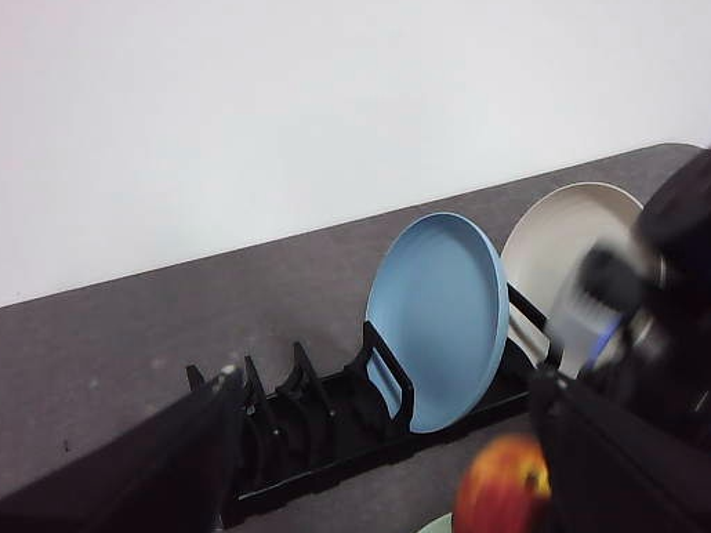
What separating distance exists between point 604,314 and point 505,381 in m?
0.328

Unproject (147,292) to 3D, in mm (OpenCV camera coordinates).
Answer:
(-264, 32, 815)

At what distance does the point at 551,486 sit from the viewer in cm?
12.3

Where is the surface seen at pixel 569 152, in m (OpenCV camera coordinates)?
(0.360, -0.192, 1.038)

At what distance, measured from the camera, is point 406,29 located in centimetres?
82.6

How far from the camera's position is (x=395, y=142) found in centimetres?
90.9

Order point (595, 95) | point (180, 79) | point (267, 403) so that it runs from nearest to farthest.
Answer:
point (267, 403)
point (180, 79)
point (595, 95)

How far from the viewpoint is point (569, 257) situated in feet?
2.112

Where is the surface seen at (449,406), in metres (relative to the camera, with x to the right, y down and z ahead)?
(0.081, 0.122, 0.542)

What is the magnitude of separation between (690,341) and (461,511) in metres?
0.140

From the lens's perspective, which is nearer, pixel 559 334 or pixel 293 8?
pixel 559 334

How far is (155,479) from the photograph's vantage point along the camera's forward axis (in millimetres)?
93

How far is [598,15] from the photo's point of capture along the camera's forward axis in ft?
3.007

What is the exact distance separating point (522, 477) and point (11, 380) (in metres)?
0.592

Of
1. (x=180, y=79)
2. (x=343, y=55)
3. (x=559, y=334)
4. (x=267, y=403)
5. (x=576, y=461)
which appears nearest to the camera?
(x=576, y=461)

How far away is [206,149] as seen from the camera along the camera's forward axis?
2.657ft

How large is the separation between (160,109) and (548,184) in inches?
23.48

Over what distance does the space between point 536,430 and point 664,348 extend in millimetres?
165

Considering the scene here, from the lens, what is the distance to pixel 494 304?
0.516m

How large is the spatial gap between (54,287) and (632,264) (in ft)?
2.418

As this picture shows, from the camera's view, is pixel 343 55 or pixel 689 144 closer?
pixel 343 55

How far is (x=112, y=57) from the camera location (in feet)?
2.350

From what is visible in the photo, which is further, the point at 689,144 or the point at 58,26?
the point at 689,144
